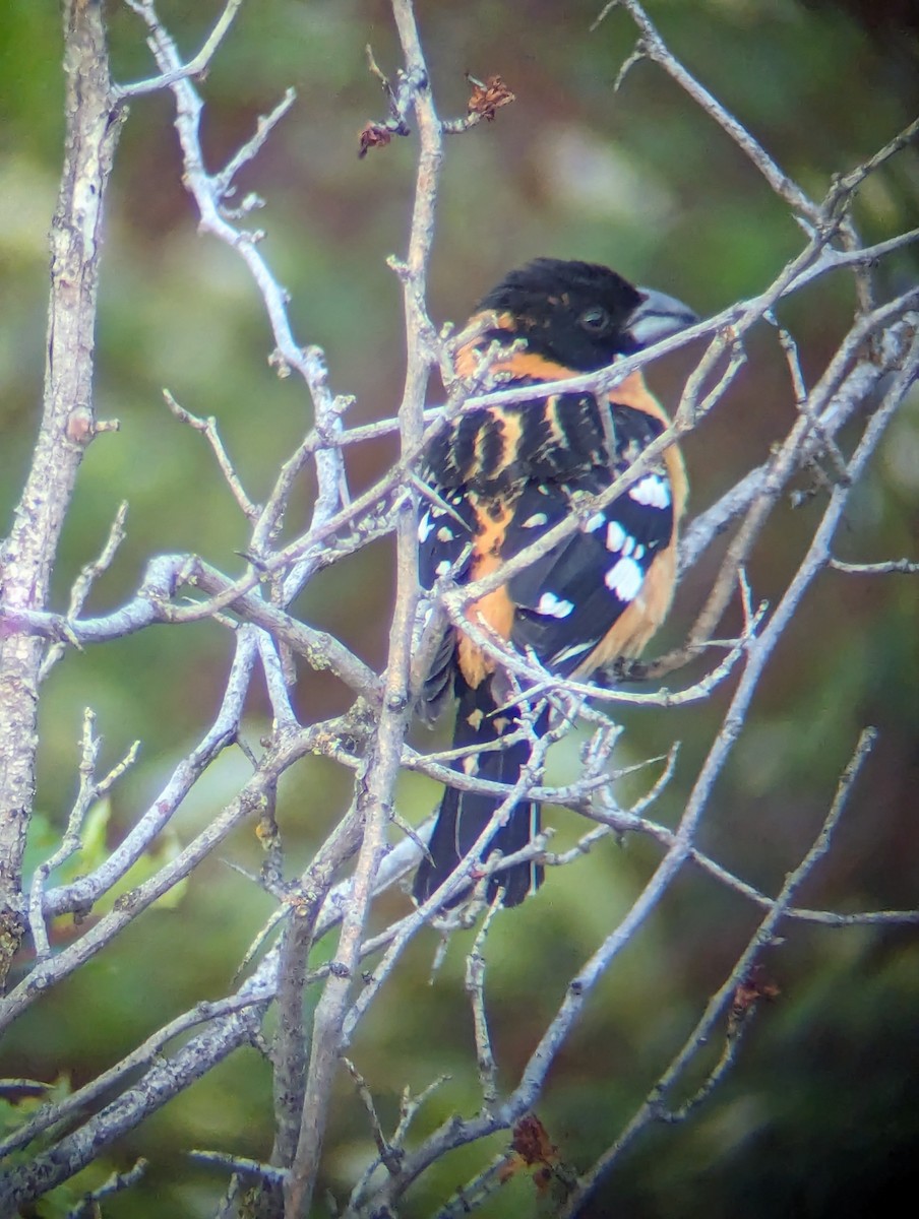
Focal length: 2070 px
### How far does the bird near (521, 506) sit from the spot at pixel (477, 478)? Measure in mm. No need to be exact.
17 millimeters.

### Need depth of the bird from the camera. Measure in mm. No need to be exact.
517 millimeters.

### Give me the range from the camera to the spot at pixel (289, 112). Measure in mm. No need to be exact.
456 millimeters.

